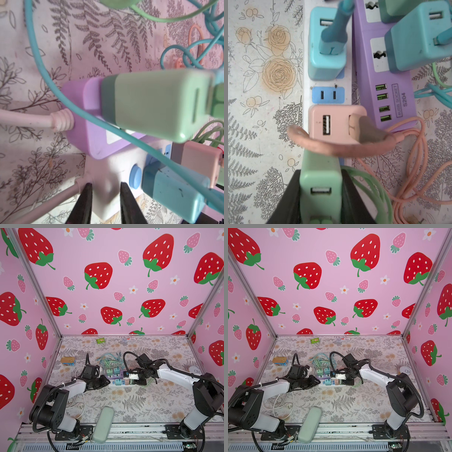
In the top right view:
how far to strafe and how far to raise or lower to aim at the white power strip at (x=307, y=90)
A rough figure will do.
1 cm to the left, 4 cm up.

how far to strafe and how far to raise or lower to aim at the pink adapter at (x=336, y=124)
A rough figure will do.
1 cm to the right, 3 cm up.

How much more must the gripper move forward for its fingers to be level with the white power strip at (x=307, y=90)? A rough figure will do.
6 cm.

